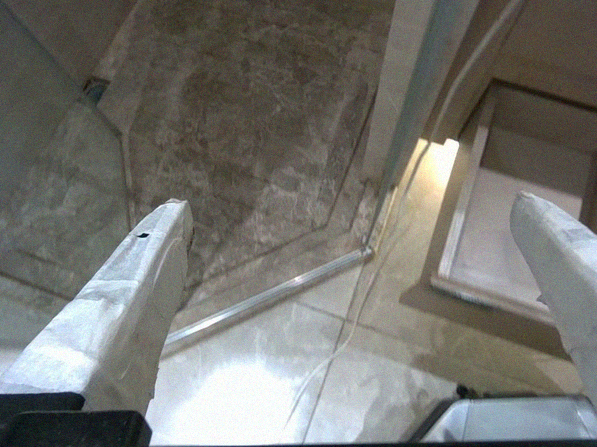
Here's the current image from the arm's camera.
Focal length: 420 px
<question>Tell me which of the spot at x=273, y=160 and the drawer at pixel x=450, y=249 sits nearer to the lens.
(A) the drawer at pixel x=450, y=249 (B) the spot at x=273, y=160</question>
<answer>A</answer>
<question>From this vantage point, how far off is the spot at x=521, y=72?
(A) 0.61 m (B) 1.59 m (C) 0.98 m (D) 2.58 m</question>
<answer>A</answer>
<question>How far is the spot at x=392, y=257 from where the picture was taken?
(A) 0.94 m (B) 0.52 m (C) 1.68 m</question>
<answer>A</answer>
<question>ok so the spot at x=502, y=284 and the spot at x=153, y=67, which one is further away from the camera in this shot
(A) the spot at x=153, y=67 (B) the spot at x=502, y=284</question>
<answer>A</answer>
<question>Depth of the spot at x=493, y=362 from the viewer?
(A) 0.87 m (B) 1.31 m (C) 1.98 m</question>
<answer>A</answer>
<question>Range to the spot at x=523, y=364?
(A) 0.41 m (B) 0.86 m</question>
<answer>B</answer>
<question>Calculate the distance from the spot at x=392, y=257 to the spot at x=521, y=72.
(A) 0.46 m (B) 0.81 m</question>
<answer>A</answer>
